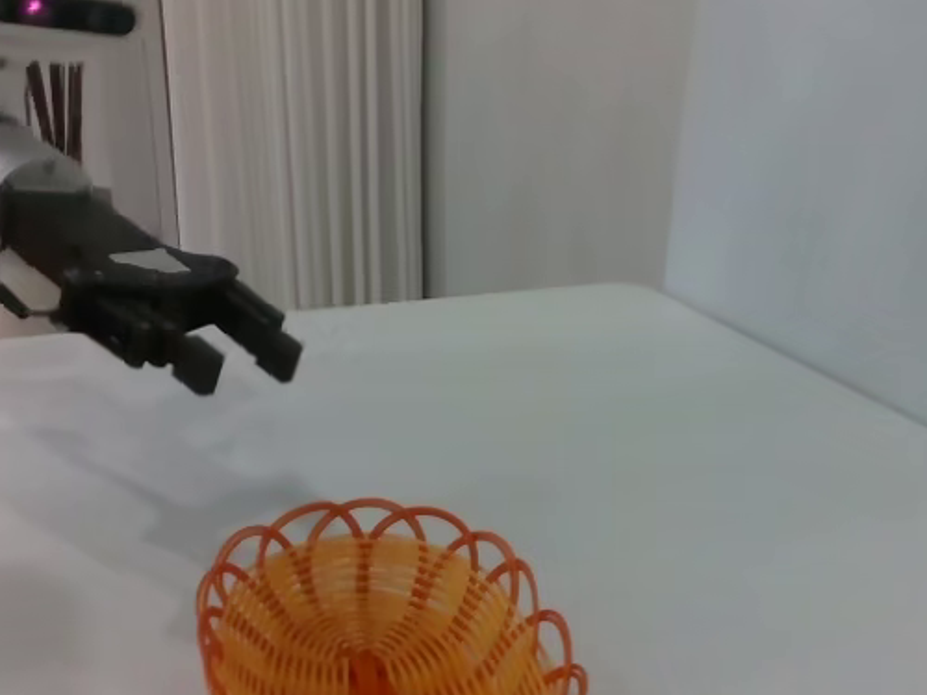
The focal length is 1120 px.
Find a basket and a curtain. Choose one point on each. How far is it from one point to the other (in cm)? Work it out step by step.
Basket: at (384, 660), depth ≈ 43.4 cm
Curtain: at (292, 115), depth ≈ 193.3 cm
Gap in the image plane ≈ 62.3 cm
Depth gap = 193.3 − 43.4 = 149.9 cm
Distance = √(gap in the image plane² + depth gap²) = √(62.3² + 149.9²) = 162.3 cm
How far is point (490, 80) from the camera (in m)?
1.67
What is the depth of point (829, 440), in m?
0.65
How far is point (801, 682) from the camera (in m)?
0.43
